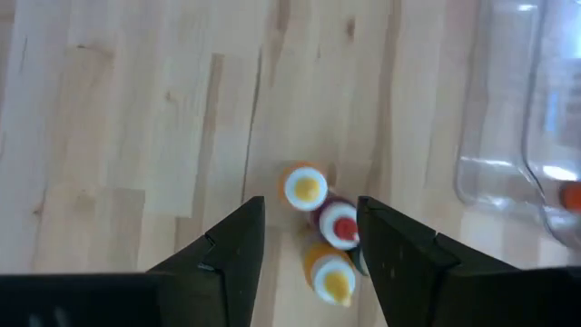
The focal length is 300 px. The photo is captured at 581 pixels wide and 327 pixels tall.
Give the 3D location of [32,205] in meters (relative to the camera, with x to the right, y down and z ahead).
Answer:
(-0.230, 0.038, 0.262)

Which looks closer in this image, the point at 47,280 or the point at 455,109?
the point at 47,280

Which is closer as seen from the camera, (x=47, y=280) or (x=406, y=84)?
(x=47, y=280)

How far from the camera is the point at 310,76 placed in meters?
0.28

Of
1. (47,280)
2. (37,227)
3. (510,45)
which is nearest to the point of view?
(47,280)

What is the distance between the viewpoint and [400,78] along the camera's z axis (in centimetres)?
29.0

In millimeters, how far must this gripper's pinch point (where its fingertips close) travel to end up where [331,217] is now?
82

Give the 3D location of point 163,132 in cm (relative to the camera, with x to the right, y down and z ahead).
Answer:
(-11.5, -2.9, 27.2)

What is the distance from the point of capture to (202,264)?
60 mm

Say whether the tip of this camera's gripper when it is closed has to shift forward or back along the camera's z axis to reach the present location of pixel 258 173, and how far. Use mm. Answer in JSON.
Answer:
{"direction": "forward", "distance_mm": 169}

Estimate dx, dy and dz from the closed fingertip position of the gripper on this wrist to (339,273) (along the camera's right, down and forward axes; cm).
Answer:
(2.1, 5.2, 7.8)

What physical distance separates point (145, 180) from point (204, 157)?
0.06m

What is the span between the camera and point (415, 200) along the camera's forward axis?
0.29 m

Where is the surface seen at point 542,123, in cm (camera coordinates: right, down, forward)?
(26.1, -4.1, 30.1)

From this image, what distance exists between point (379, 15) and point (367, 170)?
5.98 inches

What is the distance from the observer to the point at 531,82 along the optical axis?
0.30 metres

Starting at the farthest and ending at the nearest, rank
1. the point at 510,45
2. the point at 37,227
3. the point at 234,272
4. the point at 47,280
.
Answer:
the point at 510,45 > the point at 37,227 > the point at 234,272 > the point at 47,280

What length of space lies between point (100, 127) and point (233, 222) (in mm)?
248

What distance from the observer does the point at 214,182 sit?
27.5cm

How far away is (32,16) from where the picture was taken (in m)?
0.26

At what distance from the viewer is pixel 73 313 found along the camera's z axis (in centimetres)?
3.4

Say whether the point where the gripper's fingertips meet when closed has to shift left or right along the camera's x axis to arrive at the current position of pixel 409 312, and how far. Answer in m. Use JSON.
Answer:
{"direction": "right", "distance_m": 0.019}

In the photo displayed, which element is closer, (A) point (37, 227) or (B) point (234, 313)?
(B) point (234, 313)

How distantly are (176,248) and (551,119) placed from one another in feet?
1.30

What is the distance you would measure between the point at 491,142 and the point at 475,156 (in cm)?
2.3

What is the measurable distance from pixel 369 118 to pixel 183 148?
179 millimetres

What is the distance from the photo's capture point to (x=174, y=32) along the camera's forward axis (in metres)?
0.27
